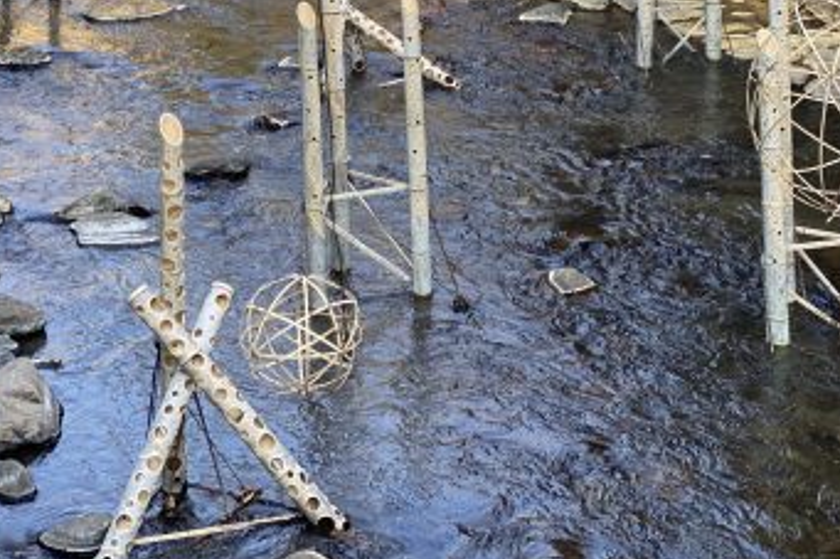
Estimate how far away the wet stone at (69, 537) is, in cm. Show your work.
Endpoints: (38, 534), (104, 537)
Actual span: about 32.8 cm
Span in the image = sqrt((104 - 38)^2 + (537 - 534)^2) = 66 px
Focal length: about 1850 px
Distance = focal length * actual span / span in the image = 1850 * 32.8 / 66 = 919.4 cm
